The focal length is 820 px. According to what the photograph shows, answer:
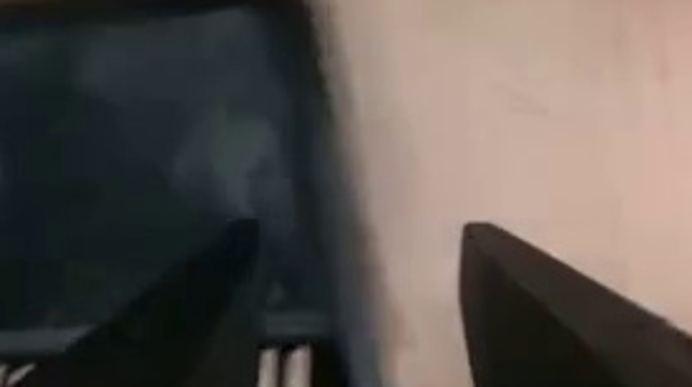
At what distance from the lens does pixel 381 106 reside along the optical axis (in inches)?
5.99

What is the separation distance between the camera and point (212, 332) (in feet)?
0.239

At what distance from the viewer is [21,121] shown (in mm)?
154

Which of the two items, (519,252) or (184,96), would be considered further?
(184,96)

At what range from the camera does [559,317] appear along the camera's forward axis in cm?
7.8

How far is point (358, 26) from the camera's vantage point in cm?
14.2

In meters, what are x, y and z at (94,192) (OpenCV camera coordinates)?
(-0.052, 0.000, 0.165)

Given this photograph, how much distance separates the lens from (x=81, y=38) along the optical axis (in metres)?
0.144

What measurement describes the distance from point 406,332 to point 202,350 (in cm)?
12.1

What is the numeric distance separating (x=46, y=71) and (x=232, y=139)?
37 mm

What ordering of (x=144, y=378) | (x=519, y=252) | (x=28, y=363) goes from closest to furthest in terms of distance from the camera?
1. (x=144, y=378)
2. (x=519, y=252)
3. (x=28, y=363)

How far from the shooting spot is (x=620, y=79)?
0.481 ft

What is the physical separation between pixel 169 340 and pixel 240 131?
87mm

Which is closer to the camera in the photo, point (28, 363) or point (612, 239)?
point (612, 239)

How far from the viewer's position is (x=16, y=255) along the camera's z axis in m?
0.176

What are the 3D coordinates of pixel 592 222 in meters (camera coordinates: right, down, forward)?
(0.049, 0.005, 0.166)

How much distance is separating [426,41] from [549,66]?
0.022 m

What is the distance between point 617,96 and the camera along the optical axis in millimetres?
149

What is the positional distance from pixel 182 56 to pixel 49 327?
81mm

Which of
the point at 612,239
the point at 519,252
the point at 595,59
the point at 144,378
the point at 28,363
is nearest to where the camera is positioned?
the point at 144,378

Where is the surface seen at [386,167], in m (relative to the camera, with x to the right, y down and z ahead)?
(0.008, -0.005, 0.160)

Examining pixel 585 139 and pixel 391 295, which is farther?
pixel 391 295

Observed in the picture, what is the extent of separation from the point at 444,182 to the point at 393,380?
0.187 feet
